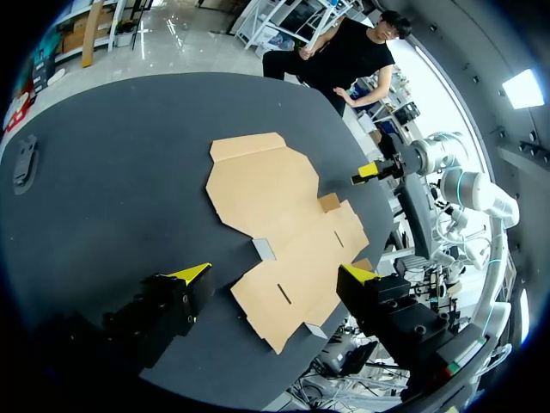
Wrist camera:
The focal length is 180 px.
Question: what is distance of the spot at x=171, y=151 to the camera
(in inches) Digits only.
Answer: 9.7

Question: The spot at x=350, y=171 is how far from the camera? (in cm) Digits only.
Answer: 54.8

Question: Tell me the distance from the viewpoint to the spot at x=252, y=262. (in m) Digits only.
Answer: 0.262

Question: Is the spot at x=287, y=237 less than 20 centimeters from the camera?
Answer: no

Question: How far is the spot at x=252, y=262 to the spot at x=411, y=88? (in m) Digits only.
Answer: 5.038

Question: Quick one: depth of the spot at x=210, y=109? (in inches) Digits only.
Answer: 12.5

